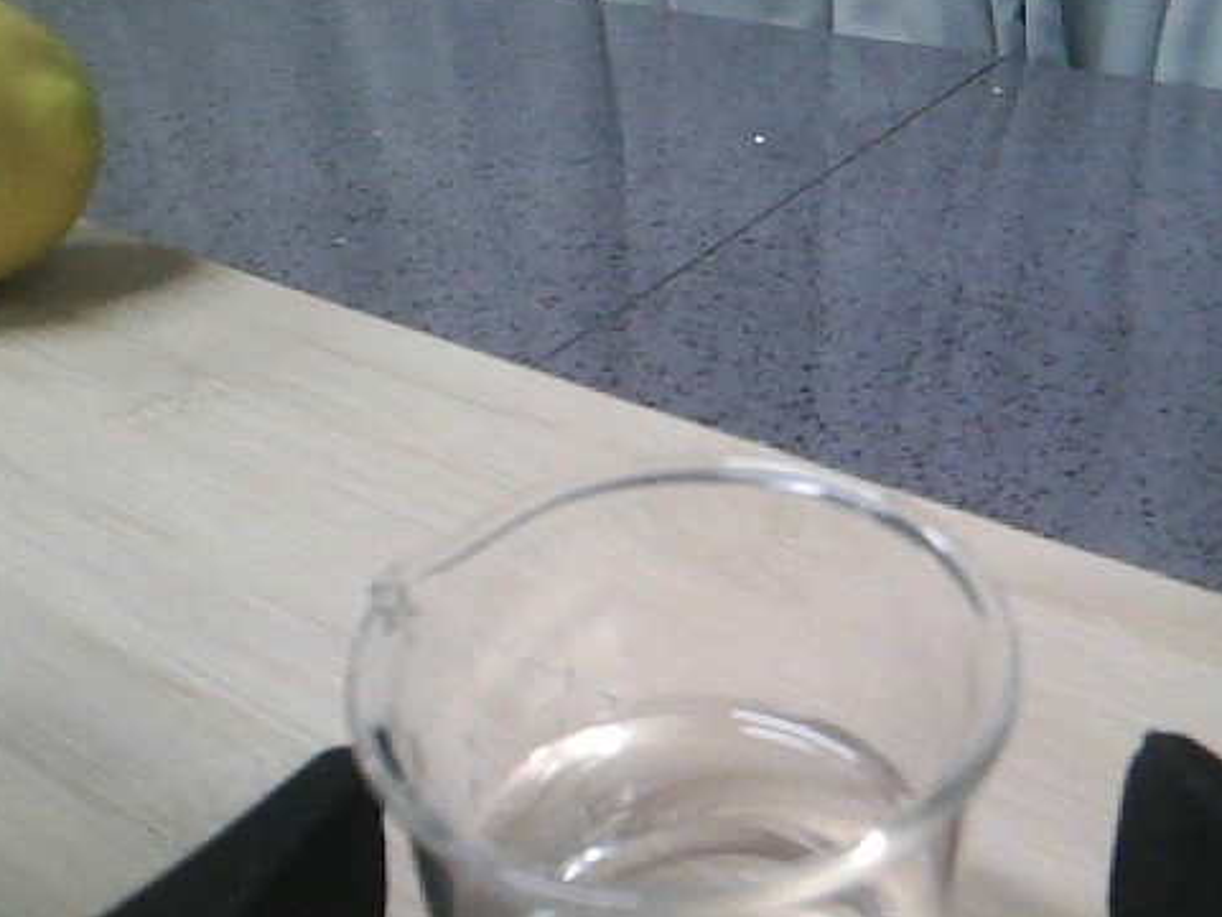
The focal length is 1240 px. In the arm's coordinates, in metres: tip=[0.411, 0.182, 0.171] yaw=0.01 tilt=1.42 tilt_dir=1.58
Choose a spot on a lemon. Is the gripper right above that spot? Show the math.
Lemon: pixel (8, 133)
Spot straight below the gripper: (775, 825)
Error right in the picture: about -0.145 m
Error up in the picture: about 0.162 m
Picture right, in the arm's axes = (cos(yaw), sin(yaw)) = (cos(0.01), sin(0.01)) = (1.000, 0.010)
Picture up, in the arm's axes = (-sin(yaw), cos(yaw)) = (-0.010, 1.000)
Move = error right * picture right + error up * picture up = -0.145 * (1.000, 0.010) + 0.162 * (-0.010, 1.000) = (-0.147, 0.161) m
Goal = tip + move = (0.411, 0.182) + (-0.147, 0.161) = (0.264, 0.343) m
Length of the move = sqrt((-0.147)^2 + 0.161^2) = 0.218 m
Lined up (within 0.02 m)? 0.218 >= 0.02, so no
